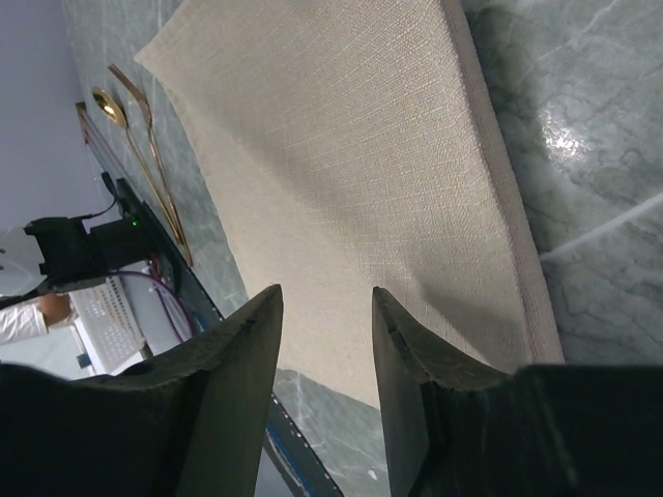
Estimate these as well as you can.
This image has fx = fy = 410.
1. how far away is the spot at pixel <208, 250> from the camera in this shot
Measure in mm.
The spot at pixel <208, 250> has a depth from the camera of 394 millimeters.
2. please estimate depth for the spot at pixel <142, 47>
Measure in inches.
In camera coordinates, the spot at pixel <142, 47> has a depth of 14.0 inches.
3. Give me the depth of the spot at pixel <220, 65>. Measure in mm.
The spot at pixel <220, 65> appears at a camera distance of 243 millimeters.
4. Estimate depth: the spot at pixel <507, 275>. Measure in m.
The distance from the camera to the spot at pixel <507, 275> is 0.137 meters.
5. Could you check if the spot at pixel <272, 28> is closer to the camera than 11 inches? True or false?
true
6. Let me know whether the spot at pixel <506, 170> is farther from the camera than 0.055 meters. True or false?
true
